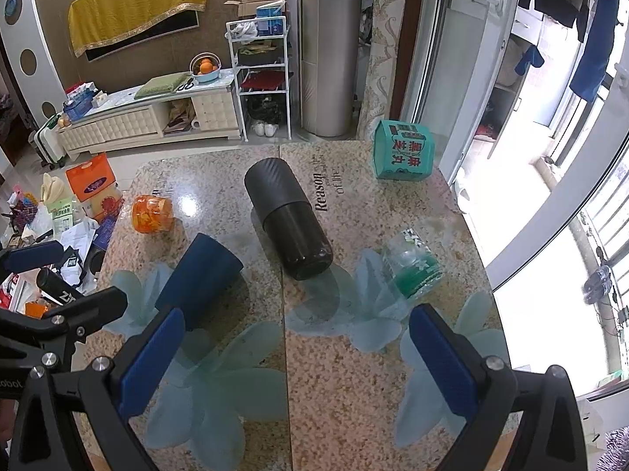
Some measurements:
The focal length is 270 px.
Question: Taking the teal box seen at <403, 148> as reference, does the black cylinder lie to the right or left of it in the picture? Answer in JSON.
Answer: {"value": "left"}

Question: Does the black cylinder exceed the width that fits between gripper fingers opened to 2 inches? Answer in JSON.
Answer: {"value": true}

